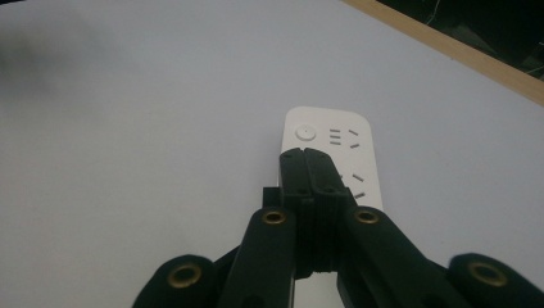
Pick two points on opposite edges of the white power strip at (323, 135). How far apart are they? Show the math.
Physical size ≈ 8.0 cm
Edge pixels: (290, 112), (376, 172)
Size in pixels = √((376 − 290)² + (172 − 112)²) = 105 px
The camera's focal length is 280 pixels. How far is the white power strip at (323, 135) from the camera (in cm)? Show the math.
Distance = focal length × physical size ÷ size in pixels = 280 × 8.0 ÷ 105 = 21.3 cm
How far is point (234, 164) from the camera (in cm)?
22.7
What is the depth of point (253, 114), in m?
0.267
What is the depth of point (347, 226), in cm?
6.8
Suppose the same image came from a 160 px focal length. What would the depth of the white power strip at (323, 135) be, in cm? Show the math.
Distance = focal length × physical size ÷ size in pixels = 160 × 8.0 ÷ 105 = 12.2 cm
